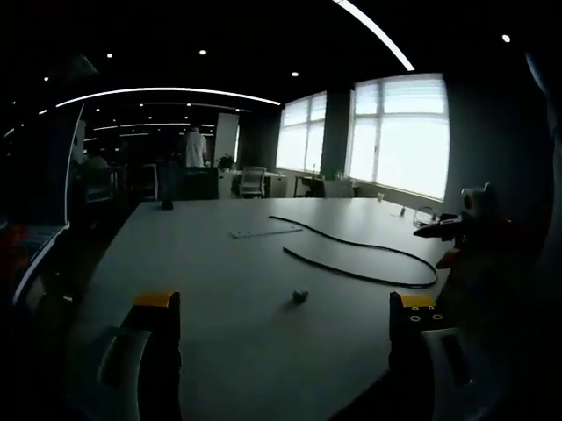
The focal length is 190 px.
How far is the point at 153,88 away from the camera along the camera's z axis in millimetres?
2894

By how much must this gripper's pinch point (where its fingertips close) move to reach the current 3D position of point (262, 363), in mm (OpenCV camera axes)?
(-35, 156, 83)

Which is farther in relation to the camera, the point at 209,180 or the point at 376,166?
the point at 376,166

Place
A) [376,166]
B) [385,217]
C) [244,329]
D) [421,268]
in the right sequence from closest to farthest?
[244,329]
[421,268]
[385,217]
[376,166]

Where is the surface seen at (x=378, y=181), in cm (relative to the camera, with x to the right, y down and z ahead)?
(153.0, -49.0, 270.4)

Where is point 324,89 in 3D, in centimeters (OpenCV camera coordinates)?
(95.9, -290.6, 365.4)

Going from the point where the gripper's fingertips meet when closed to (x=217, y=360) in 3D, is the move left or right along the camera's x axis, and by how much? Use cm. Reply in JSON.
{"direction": "left", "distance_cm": 9.8}

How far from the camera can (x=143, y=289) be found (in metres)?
0.285

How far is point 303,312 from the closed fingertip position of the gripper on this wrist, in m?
0.243

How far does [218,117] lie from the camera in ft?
19.275

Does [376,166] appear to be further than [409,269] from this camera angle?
Yes

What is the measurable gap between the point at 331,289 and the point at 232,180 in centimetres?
365.3

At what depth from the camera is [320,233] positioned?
0.743 meters

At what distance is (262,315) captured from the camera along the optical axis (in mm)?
300

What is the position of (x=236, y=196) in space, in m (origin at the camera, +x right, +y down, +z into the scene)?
(-0.984, -0.340, 3.782)

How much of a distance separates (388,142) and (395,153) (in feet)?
0.783

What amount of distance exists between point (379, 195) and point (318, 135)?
8.548 feet

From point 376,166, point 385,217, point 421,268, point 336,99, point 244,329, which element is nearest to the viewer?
point 244,329

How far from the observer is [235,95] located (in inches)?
174.76

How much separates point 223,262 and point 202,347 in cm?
26.7

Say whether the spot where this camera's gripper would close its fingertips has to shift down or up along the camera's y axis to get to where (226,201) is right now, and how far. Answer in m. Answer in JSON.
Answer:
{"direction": "up", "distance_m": 0.129}

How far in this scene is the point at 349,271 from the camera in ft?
1.561

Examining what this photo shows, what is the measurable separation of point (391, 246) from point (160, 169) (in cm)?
142.9

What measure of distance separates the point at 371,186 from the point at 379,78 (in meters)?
2.011

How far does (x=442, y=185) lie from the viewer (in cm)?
174.3

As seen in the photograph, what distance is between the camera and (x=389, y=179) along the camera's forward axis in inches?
99.24
